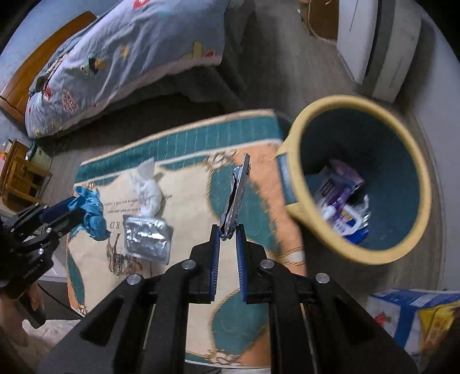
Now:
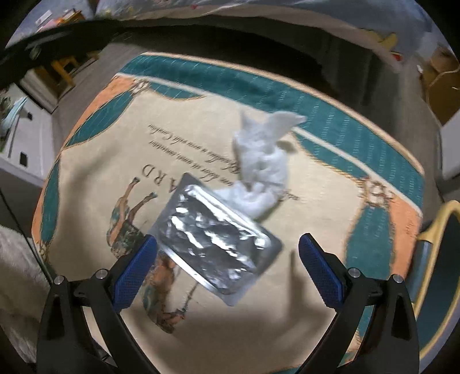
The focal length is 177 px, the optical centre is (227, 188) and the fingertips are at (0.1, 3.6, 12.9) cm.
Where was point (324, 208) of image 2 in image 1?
[187, 191]
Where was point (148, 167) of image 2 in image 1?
[112, 223]
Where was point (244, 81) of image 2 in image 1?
[131, 154]
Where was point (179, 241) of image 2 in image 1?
[133, 244]
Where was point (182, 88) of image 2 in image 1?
[109, 176]
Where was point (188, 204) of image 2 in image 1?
[129, 227]
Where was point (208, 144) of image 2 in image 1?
[128, 197]
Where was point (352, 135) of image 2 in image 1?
[192, 139]
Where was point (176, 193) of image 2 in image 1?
[124, 226]
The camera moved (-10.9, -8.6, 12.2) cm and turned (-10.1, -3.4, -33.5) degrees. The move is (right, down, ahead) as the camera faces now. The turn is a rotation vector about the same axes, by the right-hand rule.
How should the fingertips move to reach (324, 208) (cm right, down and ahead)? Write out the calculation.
In image 1: (187, 191)
Lens distortion: too large to triangulate
Depth by eye ≈ 13.5 cm
Right of the camera ≈ 8.3 cm
Down from the camera ≈ 1.7 cm
Offset = (right, down, depth) - fingertips = (8.3, 1.7, 13.5) - (0.1, 3.6, 12.9) = (8.2, -1.9, 0.6) cm
If I closed now, would that point be between the fingertips? no
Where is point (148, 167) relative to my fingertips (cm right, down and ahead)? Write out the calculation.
In image 1: (112, 223)
Lens distortion: too large to triangulate
Depth by eye ≈ 16.4 cm
Right of the camera ≈ -7.9 cm
Down from the camera ≈ -2.1 cm
Offset = (right, down, depth) - fingertips = (-7.9, -2.1, 16.4) - (0.1, 3.6, 12.9) = (-8.0, -5.7, 3.5) cm
If I closed now, would that point be between the fingertips? no
